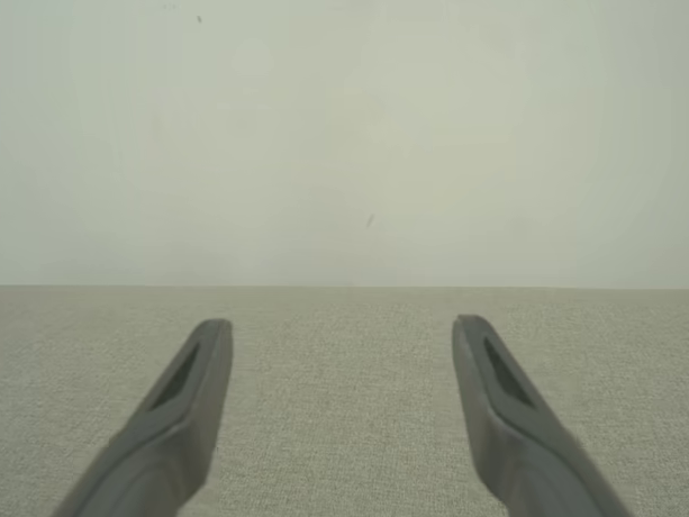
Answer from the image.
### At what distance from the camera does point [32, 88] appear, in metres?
It's 0.728 m away.

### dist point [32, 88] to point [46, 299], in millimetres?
Approximately 362 mm.

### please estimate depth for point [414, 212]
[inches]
Depth: 26.0 in.

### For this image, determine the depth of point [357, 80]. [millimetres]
627 mm, roughly.

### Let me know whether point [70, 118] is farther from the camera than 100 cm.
no

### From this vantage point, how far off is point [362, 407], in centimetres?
The depth is 30.5 cm.

